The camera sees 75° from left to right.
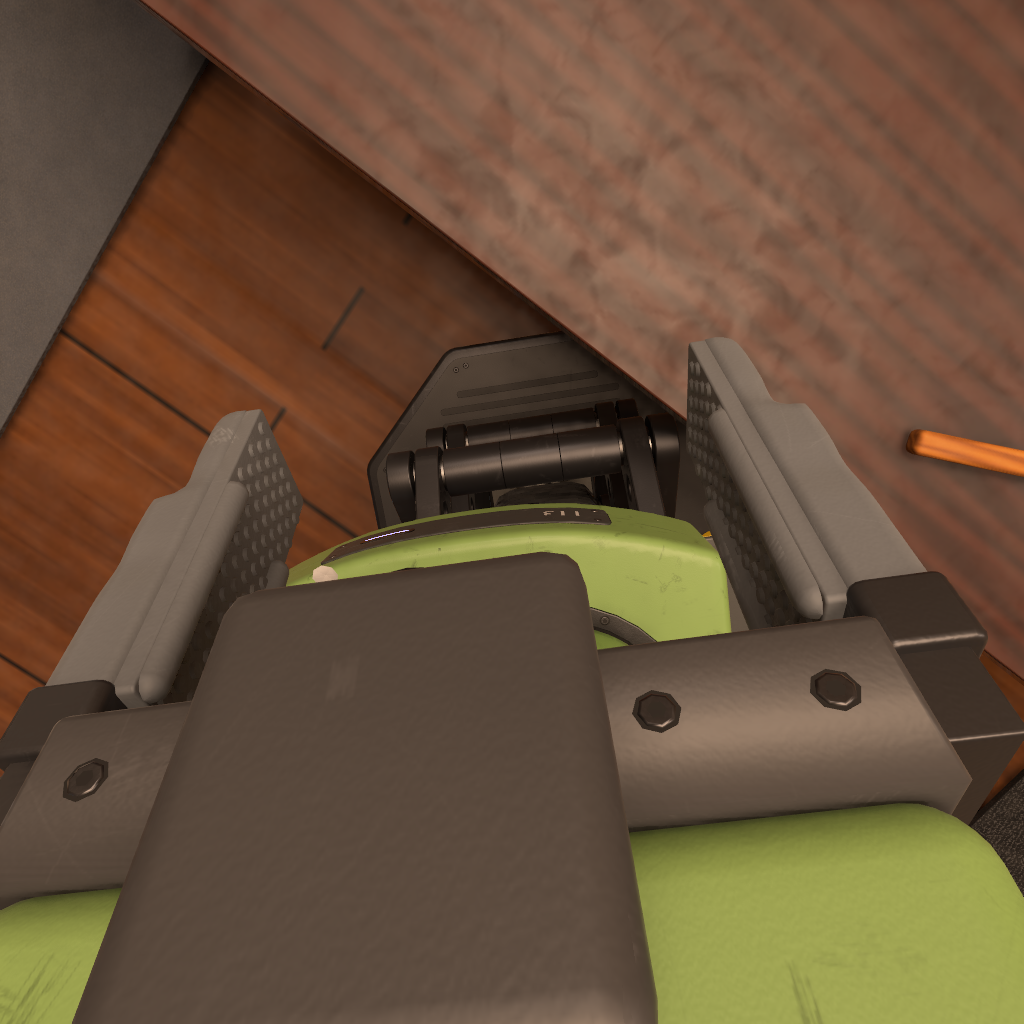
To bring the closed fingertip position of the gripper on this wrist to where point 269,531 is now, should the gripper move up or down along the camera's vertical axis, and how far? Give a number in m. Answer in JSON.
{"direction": "down", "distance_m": 0.024}

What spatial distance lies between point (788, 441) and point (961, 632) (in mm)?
43

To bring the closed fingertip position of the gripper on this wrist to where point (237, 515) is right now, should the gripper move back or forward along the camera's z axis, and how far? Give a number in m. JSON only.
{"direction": "back", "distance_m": 0.031}

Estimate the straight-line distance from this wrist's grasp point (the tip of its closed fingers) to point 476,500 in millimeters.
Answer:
866

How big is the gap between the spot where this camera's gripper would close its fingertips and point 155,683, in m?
0.087

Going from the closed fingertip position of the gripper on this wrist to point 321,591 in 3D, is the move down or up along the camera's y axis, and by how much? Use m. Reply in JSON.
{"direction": "down", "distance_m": 0.027}

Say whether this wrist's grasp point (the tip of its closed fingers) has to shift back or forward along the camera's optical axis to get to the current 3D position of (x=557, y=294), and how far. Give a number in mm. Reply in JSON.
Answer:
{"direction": "forward", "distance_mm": 314}

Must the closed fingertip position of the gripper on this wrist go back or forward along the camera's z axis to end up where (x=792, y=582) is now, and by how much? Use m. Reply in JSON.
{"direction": "back", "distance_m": 0.064}

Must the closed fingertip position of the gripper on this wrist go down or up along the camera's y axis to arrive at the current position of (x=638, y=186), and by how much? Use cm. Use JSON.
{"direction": "up", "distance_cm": 20.0}

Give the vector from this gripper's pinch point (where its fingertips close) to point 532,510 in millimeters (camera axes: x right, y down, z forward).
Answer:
(19, 19, 248)

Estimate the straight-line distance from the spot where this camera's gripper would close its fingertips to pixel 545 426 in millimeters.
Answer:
658

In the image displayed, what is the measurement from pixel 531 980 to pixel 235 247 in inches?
52.95

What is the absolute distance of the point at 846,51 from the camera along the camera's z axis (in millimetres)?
433

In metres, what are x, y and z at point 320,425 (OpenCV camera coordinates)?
(-0.357, -0.161, 1.250)

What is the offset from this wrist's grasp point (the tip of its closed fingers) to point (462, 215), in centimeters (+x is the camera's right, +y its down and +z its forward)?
(-2.7, -18.4, 30.5)

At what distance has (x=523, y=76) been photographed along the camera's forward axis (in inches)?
17.39

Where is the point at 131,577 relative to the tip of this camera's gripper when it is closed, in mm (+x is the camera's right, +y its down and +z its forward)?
(-56, 31, -46)

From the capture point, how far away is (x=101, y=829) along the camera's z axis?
0.220 feet

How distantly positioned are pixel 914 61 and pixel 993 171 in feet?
0.292

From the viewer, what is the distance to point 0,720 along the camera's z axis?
1.407 metres
